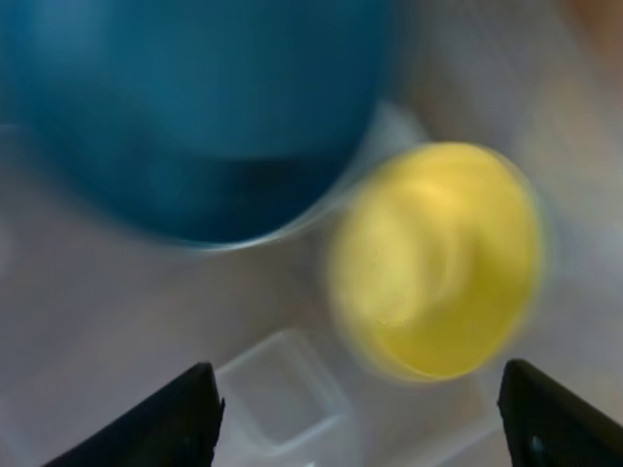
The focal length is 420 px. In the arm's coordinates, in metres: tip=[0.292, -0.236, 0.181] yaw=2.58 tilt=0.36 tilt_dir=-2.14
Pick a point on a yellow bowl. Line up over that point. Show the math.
Yellow bowl: at (436, 248)
Going straight down, the gripper lands at: (363, 262)
Gap right in the image ≈ 0.042 m
Gap up in the image ≈ 0.011 m
Image right, in the arm's axes = (cos(yaw), sin(yaw)) = (cos(2.58), sin(2.58)) = (-0.846, 0.533)
Image up, in the arm's axes = (-sin(yaw), cos(yaw)) = (-0.533, -0.846)
Move = gap right × image right + gap up × image up = 0.042 × (-0.846, 0.533) + 0.011 × (-0.533, -0.846) = (-0.041, 0.013) m
Goal = tip + move = (0.292, -0.236) + (-0.041, 0.013) = (0.251, -0.223) m
Distance to move = √((-0.041)² + 0.013²) = 0.043 m
Already lined up (within 0.02 m)? 0.043 ≥ 0.02, so no
